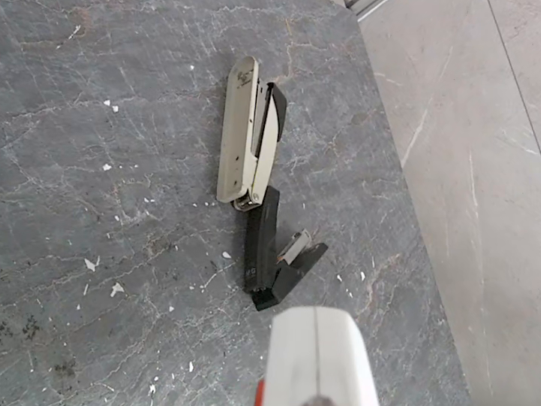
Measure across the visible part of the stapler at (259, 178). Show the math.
Actual span ~ 22.1 cm
Edges: (230, 72), (290, 290)
Span in the image = sqrt((290 - 230)**2 + (290 - 72)**2) = 226 px
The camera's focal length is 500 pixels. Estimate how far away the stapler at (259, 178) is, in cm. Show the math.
Distance = focal length * actual span / span in the image = 500 * 22.1 / 226 = 48.9 cm
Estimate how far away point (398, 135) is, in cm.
83.0
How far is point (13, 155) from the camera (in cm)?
34.0
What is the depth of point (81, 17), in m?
0.41
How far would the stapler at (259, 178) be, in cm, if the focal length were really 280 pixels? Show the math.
Distance = focal length * actual span / span in the image = 280 * 22.1 / 226 = 27.4 cm
